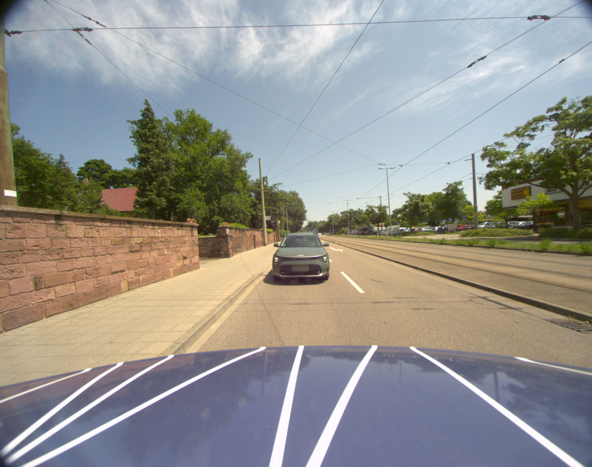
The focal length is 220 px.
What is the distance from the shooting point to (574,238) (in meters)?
16.2

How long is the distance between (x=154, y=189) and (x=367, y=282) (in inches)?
619

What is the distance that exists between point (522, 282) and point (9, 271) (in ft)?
36.5

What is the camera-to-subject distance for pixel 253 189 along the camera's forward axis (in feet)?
128

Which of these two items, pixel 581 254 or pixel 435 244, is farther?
pixel 435 244

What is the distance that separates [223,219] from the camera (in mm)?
31027

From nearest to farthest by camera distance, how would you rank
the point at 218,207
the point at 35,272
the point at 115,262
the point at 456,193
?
the point at 35,272, the point at 115,262, the point at 218,207, the point at 456,193

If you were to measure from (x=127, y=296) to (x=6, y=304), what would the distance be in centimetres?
234

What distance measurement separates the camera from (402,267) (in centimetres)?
968

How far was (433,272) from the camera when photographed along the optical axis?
789cm

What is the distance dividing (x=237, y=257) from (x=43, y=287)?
449 inches

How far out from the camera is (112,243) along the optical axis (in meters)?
5.38

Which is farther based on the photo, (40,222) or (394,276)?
(394,276)

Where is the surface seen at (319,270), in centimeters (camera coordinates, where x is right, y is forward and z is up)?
(70, 625, -108)

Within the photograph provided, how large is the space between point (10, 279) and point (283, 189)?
77016 millimetres

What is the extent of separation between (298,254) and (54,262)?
5338 mm

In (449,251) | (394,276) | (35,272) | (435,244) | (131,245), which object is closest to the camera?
(35,272)

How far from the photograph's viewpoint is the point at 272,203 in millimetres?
39886

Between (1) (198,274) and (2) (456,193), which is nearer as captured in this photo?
(1) (198,274)

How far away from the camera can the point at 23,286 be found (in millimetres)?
3683

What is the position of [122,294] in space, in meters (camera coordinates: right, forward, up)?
(-4.36, 5.55, -1.55)

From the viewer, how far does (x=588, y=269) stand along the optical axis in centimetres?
688

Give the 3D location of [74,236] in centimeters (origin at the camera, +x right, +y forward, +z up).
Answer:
(-450, 455, -6)
